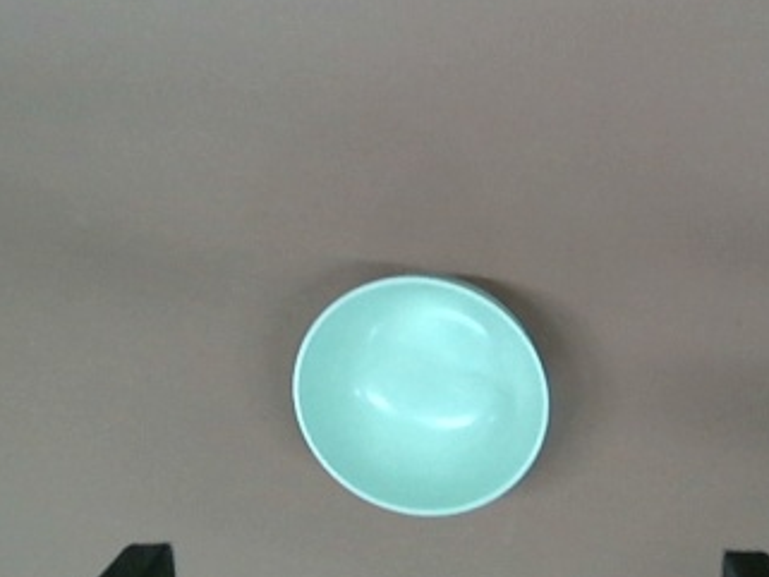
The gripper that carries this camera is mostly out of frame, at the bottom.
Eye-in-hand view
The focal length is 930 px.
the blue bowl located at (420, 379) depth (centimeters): 53.7
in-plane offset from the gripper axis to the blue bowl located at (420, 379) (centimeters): left 4.3, then down 6.8
